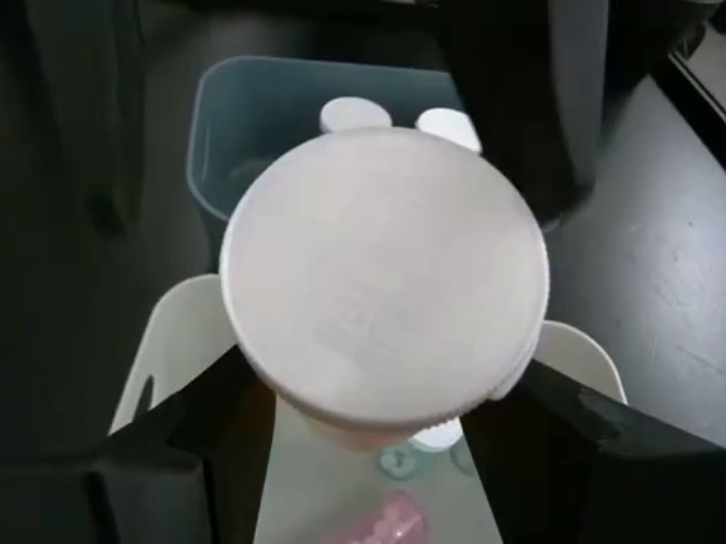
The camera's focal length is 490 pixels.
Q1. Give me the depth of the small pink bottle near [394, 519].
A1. Maybe 0.22 m.

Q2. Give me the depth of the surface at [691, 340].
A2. Maybe 0.33 m.

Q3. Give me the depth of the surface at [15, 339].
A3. Maybe 0.25 m.

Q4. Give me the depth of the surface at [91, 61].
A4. Maybe 0.06 m.

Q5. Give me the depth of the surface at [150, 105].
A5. Maybe 0.38 m.

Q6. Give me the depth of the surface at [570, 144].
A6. Maybe 0.07 m.

